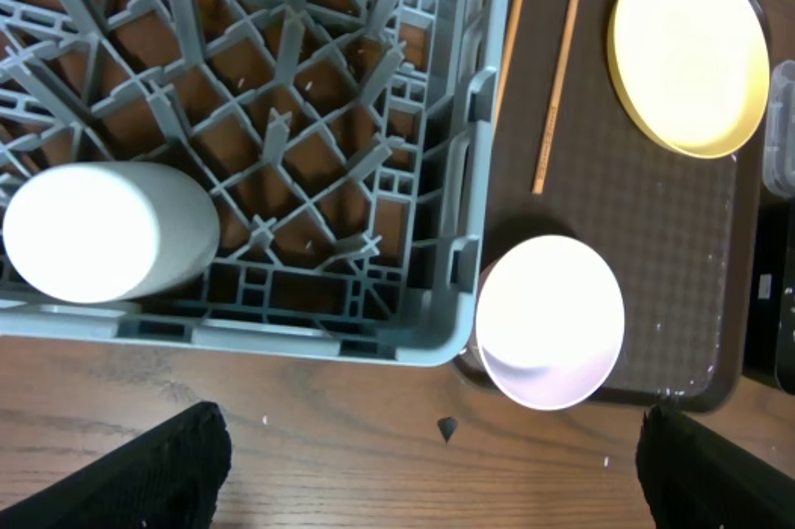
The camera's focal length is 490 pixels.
Input: What's the sideways correction so the jaws line up with the white cup near <109, 221>? (Unit: inches) A rough figure will do. Answer in a sentence.
Output: Seen from the wrist camera, the white cup near <109, 221> is offset from the fingertips by 5 inches left.
Input: What's the sideways correction so the jaws line up with the wooden chopstick near <546, 147>? (Unit: inches) A rough figure will do. Answer in a sentence.
Output: Seen from the wrist camera, the wooden chopstick near <546, 147> is offset from the fingertips by 4 inches right.
Input: How far in the gripper's pointing direction does the wooden chopstick near <546, 147> lie beyond the fingertips? (Unit: inches) A rough figure will do. Answer in a sentence.
Output: Ignoring sideways offset, the wooden chopstick near <546, 147> is ahead of the fingertips along the gripper's pointing direction by 13 inches.
